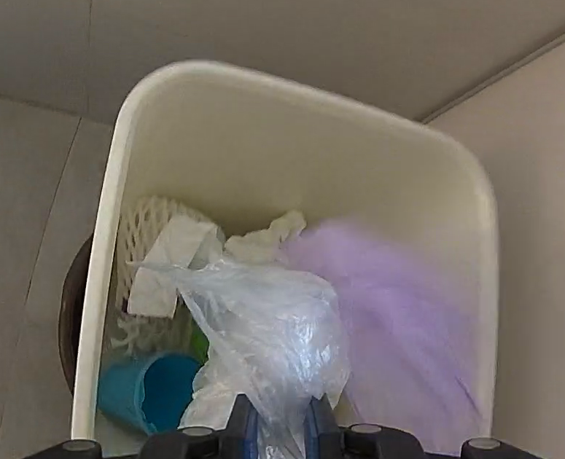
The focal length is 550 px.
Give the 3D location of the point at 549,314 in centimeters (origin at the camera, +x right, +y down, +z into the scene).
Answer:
(17.2, 5.2, 31.2)

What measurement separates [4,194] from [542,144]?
25.54 inches

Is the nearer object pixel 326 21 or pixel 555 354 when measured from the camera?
pixel 555 354

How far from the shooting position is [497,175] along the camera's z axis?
1.294 ft

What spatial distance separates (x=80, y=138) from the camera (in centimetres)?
71.3

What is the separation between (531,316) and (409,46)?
24.4cm

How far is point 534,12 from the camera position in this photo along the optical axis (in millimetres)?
348

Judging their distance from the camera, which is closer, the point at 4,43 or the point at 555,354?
the point at 555,354

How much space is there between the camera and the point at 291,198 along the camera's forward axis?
41.9cm

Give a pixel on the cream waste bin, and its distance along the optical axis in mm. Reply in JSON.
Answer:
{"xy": [168, 93], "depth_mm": 283}

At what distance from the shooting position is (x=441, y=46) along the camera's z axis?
421 mm

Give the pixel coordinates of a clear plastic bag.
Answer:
(276,326)

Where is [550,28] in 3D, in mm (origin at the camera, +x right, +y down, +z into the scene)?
(206, -159, 357)

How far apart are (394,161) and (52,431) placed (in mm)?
566

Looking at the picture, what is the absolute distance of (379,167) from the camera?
1.180 ft

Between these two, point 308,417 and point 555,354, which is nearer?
point 308,417

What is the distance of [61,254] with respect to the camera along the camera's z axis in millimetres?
679

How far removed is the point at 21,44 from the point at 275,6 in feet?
0.99

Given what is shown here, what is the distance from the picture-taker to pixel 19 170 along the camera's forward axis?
677mm
